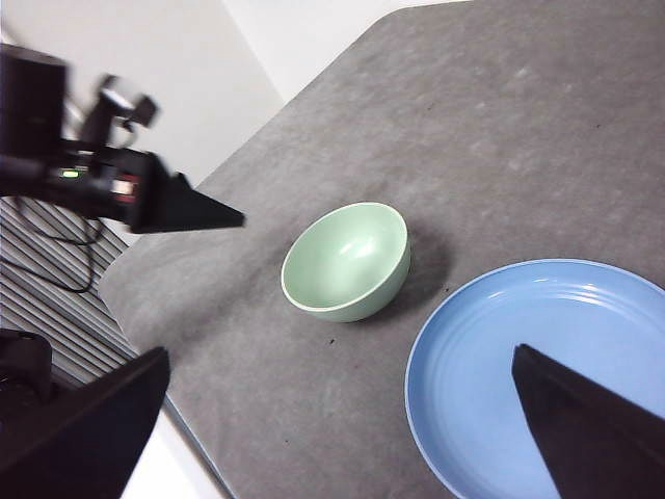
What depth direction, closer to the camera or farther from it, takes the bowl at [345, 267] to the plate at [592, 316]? closer
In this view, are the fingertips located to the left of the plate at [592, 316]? yes
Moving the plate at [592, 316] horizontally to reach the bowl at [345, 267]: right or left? left
